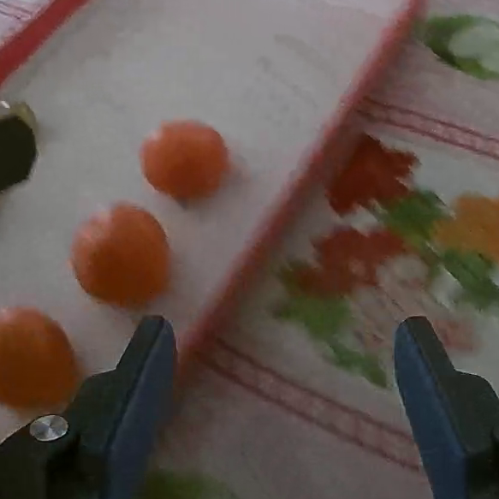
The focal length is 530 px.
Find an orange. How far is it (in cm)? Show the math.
Pixel: (118, 257)
Edges: (120, 203), (120, 305)
Apparent span = 305 - 203 = 102 px
True span ≈ 3.5 cm
Distance = focal length * true span / apparent span = 530 * 3.5 / 102 = 18.2 cm
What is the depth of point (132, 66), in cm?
26.9
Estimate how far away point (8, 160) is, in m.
0.121
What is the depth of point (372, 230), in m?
0.191
